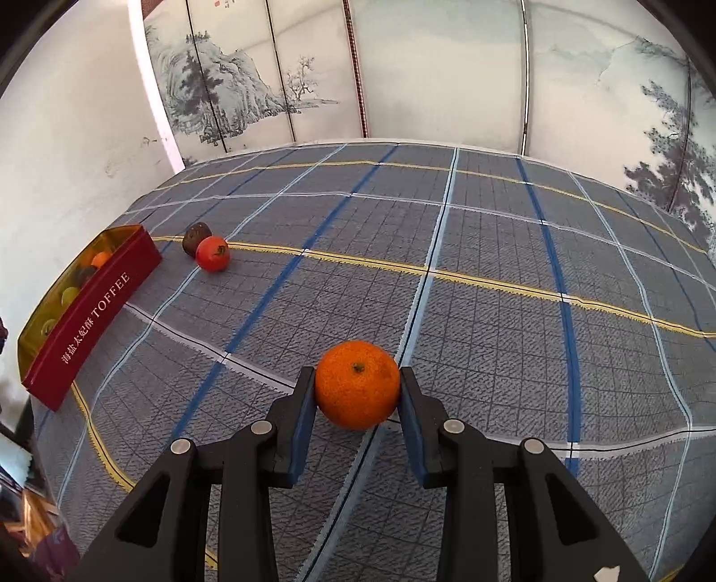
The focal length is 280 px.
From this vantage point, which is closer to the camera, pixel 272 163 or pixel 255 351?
pixel 255 351

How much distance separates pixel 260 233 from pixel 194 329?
12.2 centimetres

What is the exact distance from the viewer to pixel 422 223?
235mm

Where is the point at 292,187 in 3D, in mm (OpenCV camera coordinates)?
(-84, -154, 333)

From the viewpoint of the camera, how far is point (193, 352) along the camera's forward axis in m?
0.165

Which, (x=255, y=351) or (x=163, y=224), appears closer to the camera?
(x=255, y=351)

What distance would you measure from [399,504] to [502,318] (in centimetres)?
12.3

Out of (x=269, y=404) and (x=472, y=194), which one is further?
(x=472, y=194)

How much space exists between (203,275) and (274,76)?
3.824ft

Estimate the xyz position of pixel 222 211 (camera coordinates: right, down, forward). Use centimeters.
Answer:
(-17.8, -12.4, 32.1)

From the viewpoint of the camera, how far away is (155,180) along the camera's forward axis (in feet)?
4.407

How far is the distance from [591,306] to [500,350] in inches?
3.74

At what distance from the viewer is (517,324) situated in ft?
0.496

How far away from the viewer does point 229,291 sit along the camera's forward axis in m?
0.205

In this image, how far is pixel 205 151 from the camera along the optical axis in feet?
4.256

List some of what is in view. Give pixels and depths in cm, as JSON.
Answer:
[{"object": "checked tablecloth", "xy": [492, 251], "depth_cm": 20.0}, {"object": "orange mandarin", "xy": [357, 390], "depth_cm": 9.6}]

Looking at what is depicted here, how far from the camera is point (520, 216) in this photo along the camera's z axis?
232 mm

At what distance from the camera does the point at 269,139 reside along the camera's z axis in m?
1.117
